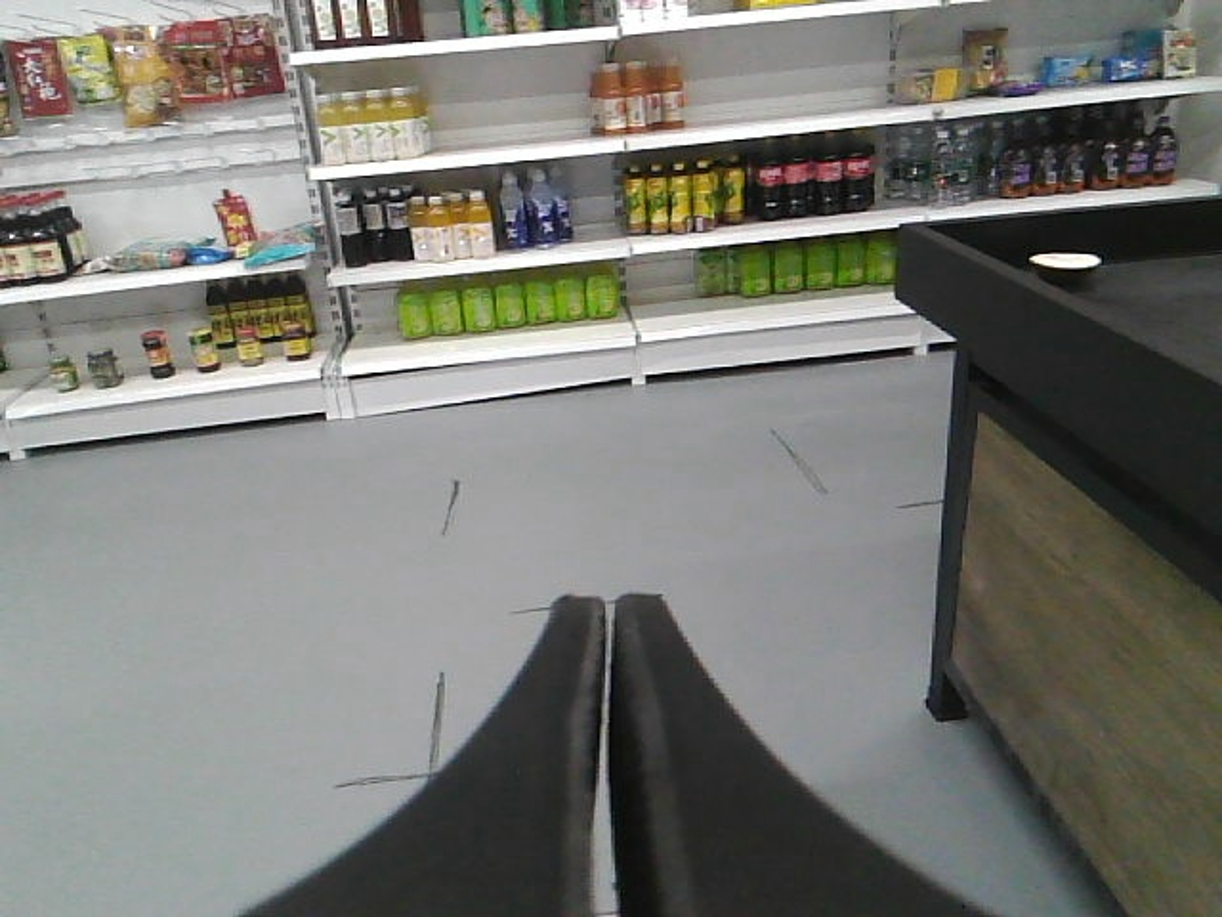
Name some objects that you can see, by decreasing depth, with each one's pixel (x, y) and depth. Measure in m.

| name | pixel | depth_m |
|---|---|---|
| green bottle | [820, 255] | 3.112 |
| green bottle | [850, 249] | 3.109 |
| green bottle | [787, 258] | 3.108 |
| green bottle | [755, 262] | 3.102 |
| green bottle | [568, 289] | 3.032 |
| green bottle | [602, 283] | 3.031 |
| green bottle | [539, 293] | 3.022 |
| green bottle | [508, 297] | 3.019 |
| green bottle | [445, 304] | 3.004 |
| green bottle | [478, 300] | 2.996 |
| green bottle | [413, 302] | 2.993 |
| small jar | [296, 344] | 2.940 |
| small jar | [249, 348] | 2.933 |
| small jar | [207, 358] | 2.898 |
| small jar | [63, 375] | 2.876 |
| small jar | [105, 371] | 2.856 |
| small jar | [153, 342] | 2.854 |
| red snack bag | [41, 79] | 2.788 |
| yellow bottle | [331, 113] | 2.662 |

